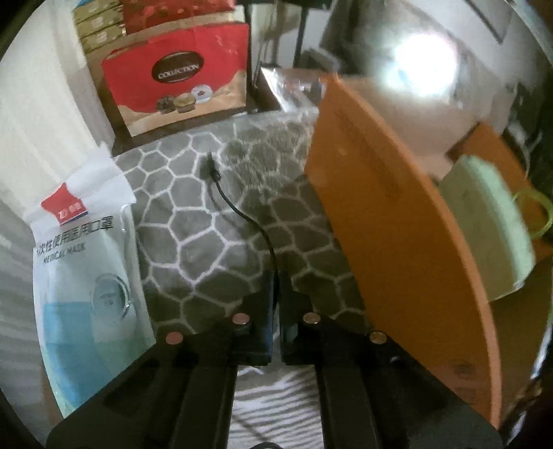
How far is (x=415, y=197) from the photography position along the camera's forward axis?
7.6 cm

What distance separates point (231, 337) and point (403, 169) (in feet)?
0.321

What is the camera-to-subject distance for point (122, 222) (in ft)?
0.443

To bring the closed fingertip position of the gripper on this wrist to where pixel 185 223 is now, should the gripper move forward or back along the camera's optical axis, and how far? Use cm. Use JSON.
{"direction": "forward", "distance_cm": 2.6}

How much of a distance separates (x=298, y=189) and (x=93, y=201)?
0.180m

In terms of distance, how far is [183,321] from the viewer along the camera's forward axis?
0.125m

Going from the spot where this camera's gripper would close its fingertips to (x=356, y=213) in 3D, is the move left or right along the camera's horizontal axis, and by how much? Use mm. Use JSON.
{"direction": "right", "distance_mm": 50}

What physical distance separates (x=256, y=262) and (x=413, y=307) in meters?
0.105

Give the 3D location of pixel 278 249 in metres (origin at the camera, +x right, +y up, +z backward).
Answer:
(0.003, -0.019, -0.154)

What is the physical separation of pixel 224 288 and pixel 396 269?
10.8 centimetres

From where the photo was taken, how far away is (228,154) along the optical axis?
19.0cm

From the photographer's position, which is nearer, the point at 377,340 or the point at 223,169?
the point at 377,340

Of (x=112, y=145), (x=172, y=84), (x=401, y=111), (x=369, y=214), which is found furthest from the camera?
(x=112, y=145)

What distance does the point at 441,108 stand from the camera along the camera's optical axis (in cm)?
15.7

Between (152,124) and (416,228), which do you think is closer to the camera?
(416,228)

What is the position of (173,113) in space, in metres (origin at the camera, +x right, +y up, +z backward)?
(-0.256, 0.276, -0.446)

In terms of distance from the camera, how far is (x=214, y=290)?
13.7 cm

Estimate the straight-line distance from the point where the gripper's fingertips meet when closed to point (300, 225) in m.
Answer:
0.051

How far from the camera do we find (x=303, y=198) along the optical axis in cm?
17.5

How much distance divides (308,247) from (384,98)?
0.136m

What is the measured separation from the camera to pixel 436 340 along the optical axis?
0.225 ft

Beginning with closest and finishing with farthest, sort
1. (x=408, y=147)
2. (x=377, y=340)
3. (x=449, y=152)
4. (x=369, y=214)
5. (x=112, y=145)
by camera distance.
(x=377, y=340) < (x=369, y=214) < (x=408, y=147) < (x=449, y=152) < (x=112, y=145)

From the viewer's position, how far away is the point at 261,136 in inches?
8.03

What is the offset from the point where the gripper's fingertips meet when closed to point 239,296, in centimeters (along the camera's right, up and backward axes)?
(-2.3, -1.5, -0.6)

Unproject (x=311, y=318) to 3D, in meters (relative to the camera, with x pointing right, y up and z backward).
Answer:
(0.015, -0.039, -0.080)

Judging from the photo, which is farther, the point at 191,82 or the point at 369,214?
the point at 191,82

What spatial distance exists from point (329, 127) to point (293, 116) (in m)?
0.117
